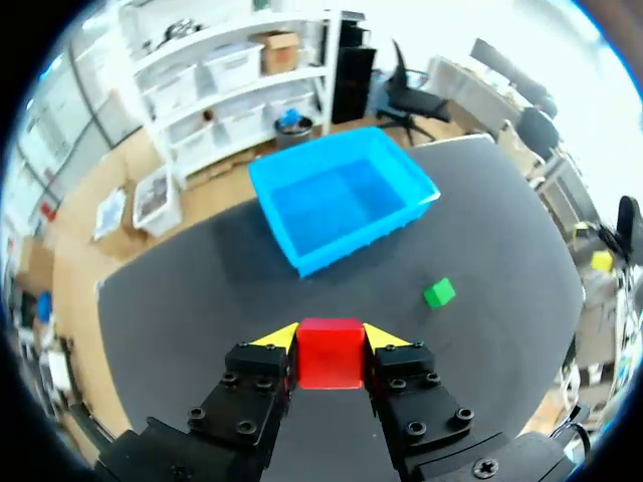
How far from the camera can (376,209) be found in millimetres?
333

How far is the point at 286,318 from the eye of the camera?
0.26 metres

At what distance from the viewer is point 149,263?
0.26 metres

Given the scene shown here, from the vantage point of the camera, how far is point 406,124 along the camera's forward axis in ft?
4.73

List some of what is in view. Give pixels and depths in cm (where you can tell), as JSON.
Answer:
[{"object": "blue plastic box", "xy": [364, 238]}, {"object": "small red cube", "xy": [331, 353], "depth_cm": 9.2}]

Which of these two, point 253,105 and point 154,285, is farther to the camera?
point 253,105

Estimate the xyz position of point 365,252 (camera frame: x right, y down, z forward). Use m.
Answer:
(0.049, 0.010, 0.302)

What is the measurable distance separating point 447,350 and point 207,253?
384 mm

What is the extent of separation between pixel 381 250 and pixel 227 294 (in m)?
0.23

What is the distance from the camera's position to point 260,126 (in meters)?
1.16

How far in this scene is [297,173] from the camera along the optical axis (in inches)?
12.79

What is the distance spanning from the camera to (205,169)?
1.23 m

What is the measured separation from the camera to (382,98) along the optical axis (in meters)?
1.51

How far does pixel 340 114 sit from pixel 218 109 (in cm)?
96.1

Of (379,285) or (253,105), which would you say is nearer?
(379,285)

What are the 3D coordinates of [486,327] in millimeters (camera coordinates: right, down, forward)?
(258, 136, 261)

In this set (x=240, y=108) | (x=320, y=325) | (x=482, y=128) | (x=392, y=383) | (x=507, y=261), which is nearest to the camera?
(x=392, y=383)

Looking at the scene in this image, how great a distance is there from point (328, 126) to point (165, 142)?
3.758 ft
